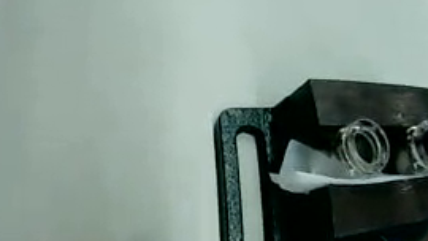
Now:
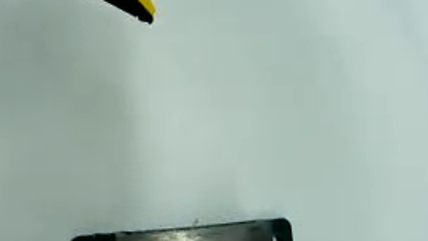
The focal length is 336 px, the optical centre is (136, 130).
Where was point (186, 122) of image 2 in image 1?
[319, 9]
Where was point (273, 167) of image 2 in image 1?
[400, 63]
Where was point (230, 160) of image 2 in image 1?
[366, 50]
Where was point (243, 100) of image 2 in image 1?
[363, 1]
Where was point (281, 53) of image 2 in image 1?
out of view
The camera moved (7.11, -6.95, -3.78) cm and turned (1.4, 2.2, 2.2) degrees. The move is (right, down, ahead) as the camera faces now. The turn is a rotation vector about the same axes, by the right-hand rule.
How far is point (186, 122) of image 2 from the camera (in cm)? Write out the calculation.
In image 1: (319, 9)
Lens distortion: too large to triangulate
Depth by eye ≈ 22.0 cm
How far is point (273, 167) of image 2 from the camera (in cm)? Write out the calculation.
In image 1: (400, 63)
Lens distortion: too large to triangulate
Depth by eye ≈ 20.9 cm
